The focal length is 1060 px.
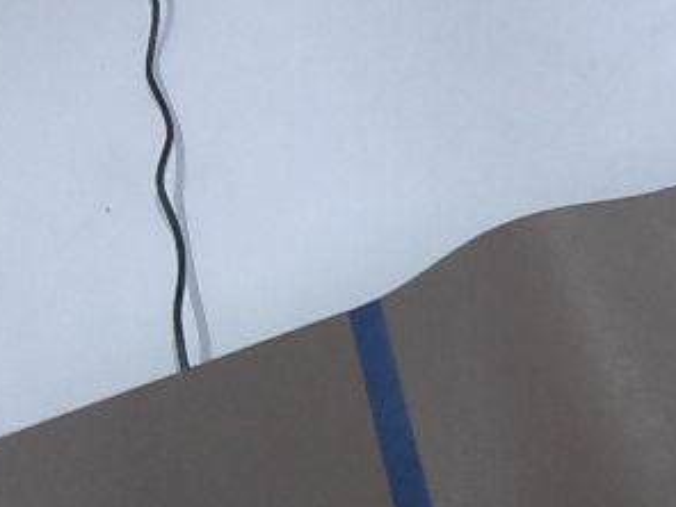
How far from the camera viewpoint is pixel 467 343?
0.287 m

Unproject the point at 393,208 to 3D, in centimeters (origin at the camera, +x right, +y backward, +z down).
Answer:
(2.5, -46.5, -1.9)

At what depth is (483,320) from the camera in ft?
0.950

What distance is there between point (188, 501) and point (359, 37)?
1.007 ft

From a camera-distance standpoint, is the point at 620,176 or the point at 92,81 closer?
the point at 620,176

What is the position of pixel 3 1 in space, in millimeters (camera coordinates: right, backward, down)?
(-197, -662, -149)

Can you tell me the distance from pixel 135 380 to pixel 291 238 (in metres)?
0.090

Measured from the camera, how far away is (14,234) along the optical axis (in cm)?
54.1

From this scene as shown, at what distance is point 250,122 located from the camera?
1.739ft

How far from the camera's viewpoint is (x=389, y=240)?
0.456m

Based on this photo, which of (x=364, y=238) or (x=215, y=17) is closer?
(x=364, y=238)

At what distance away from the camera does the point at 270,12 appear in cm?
57.3

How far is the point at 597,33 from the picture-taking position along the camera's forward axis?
0.485 m

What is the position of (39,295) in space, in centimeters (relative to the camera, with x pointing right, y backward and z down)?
(-13.8, -51.0, 2.0)

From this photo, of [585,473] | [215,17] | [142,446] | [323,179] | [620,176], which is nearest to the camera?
[585,473]

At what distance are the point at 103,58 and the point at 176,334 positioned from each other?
0.200 m

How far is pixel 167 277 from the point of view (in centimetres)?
48.9

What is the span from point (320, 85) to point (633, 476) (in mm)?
320

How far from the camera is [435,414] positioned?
279 mm

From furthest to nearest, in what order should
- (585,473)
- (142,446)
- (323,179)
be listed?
1. (323,179)
2. (142,446)
3. (585,473)

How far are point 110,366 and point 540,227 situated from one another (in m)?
0.237

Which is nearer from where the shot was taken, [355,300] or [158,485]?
[158,485]

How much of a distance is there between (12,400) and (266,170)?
153 mm
